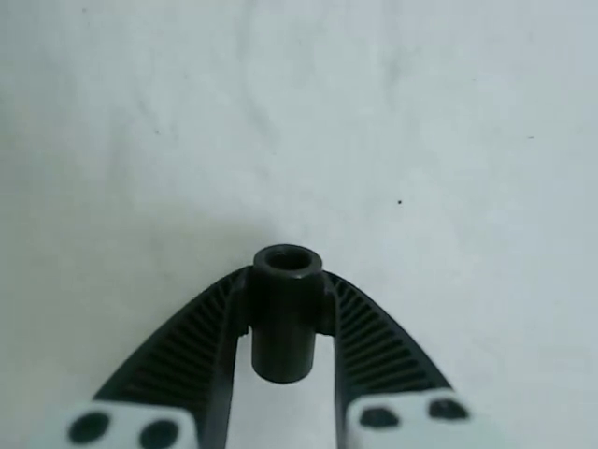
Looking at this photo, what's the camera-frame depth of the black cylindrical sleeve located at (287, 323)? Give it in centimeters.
12.1 cm
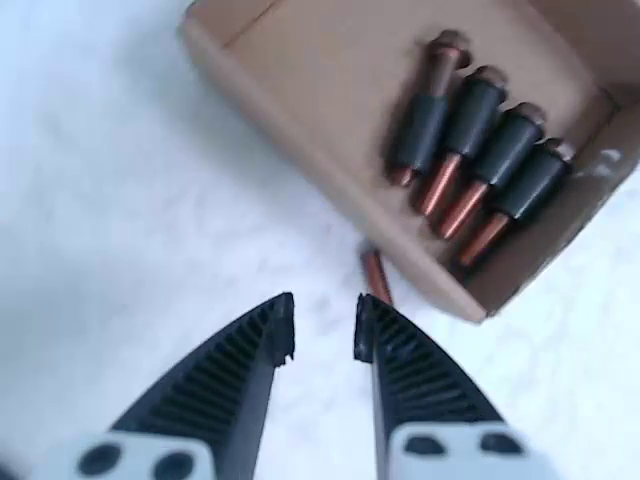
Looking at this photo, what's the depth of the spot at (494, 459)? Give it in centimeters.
7.4 cm
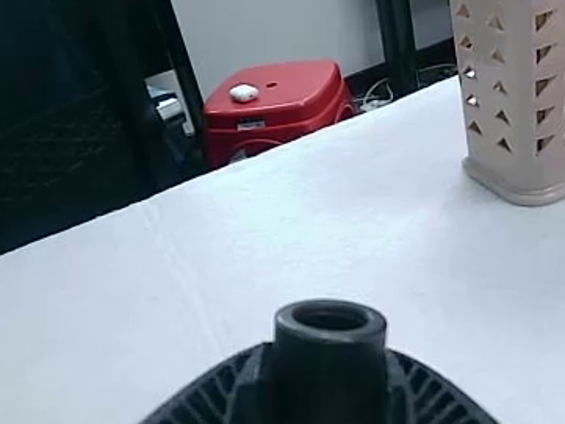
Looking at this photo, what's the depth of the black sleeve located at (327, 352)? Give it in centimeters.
11.9 cm
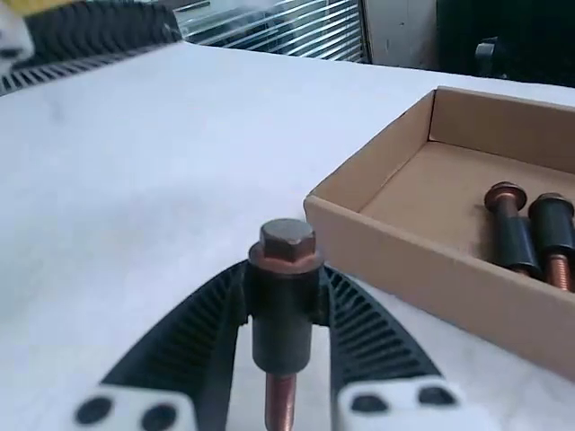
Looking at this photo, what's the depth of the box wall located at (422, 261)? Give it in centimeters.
16.0 cm
